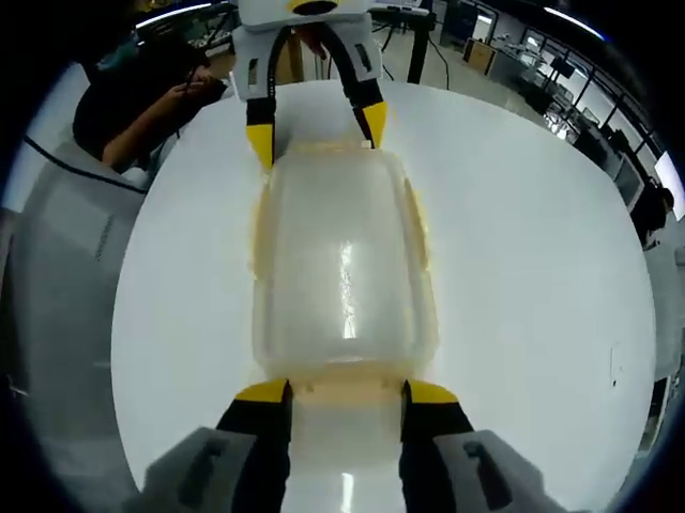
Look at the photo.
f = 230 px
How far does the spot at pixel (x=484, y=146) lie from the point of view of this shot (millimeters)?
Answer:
Somewhere near 201 mm.
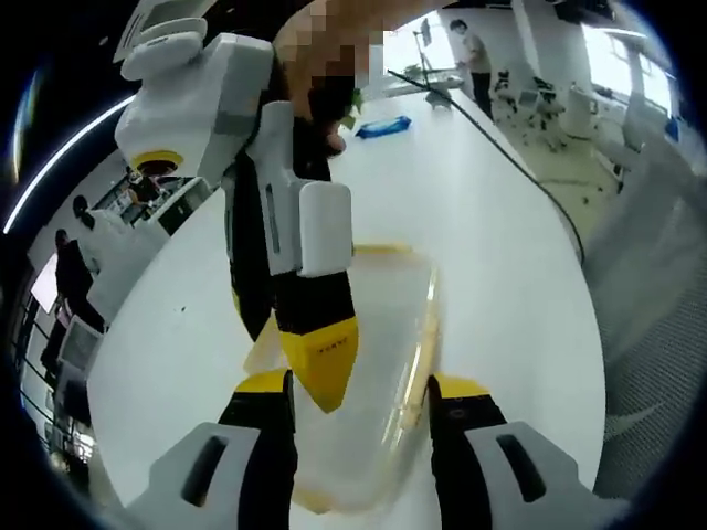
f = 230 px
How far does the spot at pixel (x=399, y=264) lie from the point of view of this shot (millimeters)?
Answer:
Somewhere near 260 mm.
